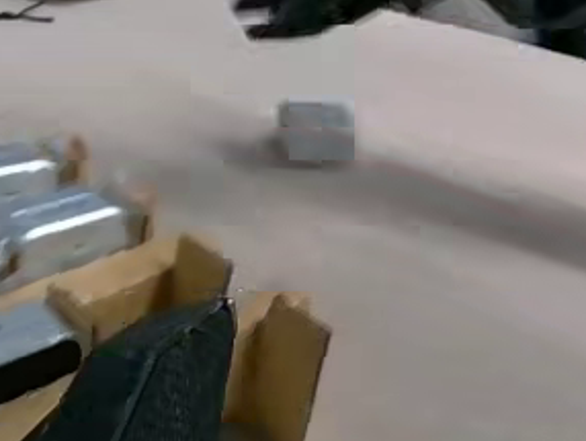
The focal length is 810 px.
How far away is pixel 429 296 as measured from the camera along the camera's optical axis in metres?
0.348

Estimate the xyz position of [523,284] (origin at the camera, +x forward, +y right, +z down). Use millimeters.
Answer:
(364, 106, 29)

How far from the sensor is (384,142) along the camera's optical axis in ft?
1.627

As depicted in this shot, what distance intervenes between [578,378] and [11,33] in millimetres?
472

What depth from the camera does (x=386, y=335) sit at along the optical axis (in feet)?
1.054

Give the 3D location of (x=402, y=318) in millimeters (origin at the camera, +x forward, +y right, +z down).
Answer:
(331, 45, 40)

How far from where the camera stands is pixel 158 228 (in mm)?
381

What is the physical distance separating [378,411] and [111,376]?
0.708 feet

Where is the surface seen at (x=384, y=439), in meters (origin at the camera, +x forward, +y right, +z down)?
(0.268, 0.031, 0.073)

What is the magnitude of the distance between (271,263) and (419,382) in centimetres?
9.4

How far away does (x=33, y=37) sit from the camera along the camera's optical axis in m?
0.604

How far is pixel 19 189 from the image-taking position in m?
0.319

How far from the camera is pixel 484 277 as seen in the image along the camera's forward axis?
1.197 feet

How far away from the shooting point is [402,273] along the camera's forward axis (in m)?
0.362

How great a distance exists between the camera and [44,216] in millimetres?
283

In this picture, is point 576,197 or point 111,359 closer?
point 111,359

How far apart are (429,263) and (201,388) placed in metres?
0.289

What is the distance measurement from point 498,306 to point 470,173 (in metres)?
0.138

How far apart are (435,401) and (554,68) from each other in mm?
478
